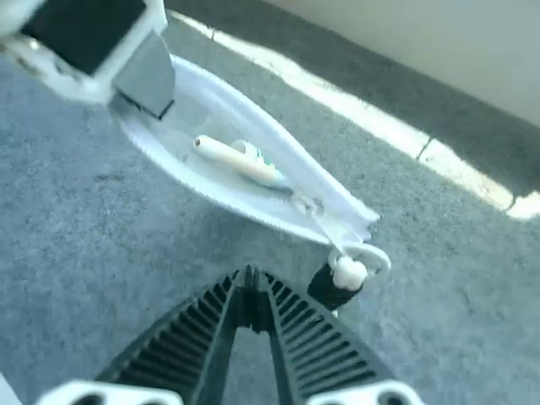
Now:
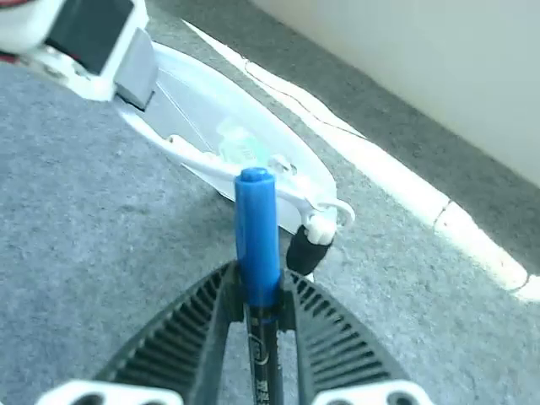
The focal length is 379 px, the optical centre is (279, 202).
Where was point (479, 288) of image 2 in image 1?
[466, 214]
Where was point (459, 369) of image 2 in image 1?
[452, 287]
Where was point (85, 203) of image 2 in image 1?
[57, 176]
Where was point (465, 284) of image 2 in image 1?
[452, 212]
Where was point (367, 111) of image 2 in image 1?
[338, 64]
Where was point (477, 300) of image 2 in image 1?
[466, 225]
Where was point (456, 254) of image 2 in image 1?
[440, 185]
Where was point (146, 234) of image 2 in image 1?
[122, 199]
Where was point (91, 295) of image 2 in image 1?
[71, 261]
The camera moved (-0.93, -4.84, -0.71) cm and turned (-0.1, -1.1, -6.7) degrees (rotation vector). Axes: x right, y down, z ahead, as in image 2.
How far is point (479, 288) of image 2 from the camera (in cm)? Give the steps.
In image 1: (466, 214)
Lens distortion: small
Without the rotation = (466, 214) rotated by (0.1, 1.1, 6.7) degrees = (472, 236)
Disparity in y = 236 - 288 = -52 px
Pixels from centre = 236 - 202 = 34 px
Depth = (focal length × move down - pixels from centre × move ahead) / disparity = (379 × (-4.84) - 34 × (-0.71)) / (-52) = (-1834.36 - (-24.14)) / (-52) = -1810.22 / (-52) = 34.8 cm
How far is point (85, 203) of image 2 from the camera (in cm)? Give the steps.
In image 1: (57, 176)
Lens distortion: small
Without the rotation = (57, 176) rotated by (0.1, 1.1, 6.7) degrees = (71, 151)
Disparity in y = 151 - 203 = -52 px
Pixels from centre = 151 - 202 = -51 px
Depth = (focal length × move down - pixels from centre × move ahead) / disparity = (379 × (-4.84) - (-51) × (-0.71)) / (-52) = (-1834.36 - 36.21) / (-52) = -1870.57 / (-52) = 36.0 cm
